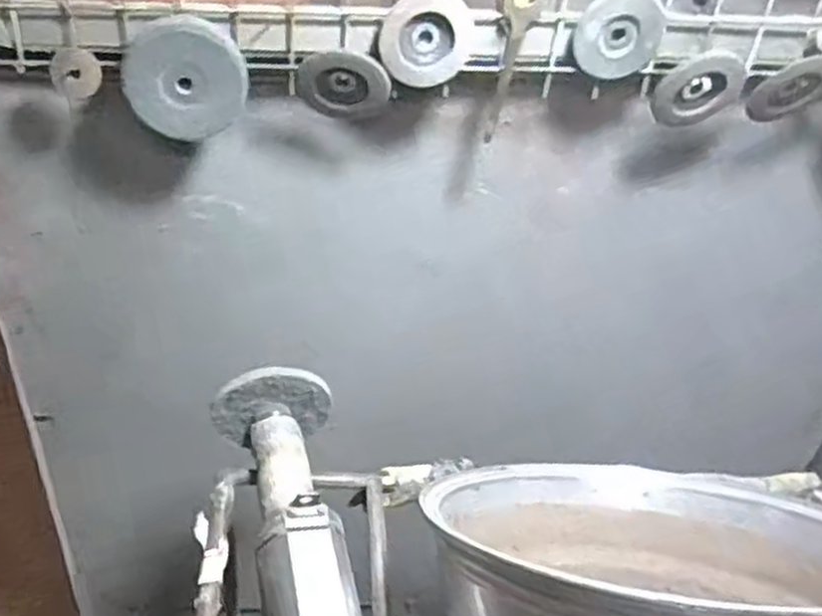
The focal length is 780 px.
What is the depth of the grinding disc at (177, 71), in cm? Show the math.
Opposite edges: (120, 78), (248, 78)
Actual size ~ 12.9 cm
Size in the image = 248 - 120 = 128 px
Distance = focal length * actual size / size in the image = 780 * 12.9 / 128 = 78.6 cm
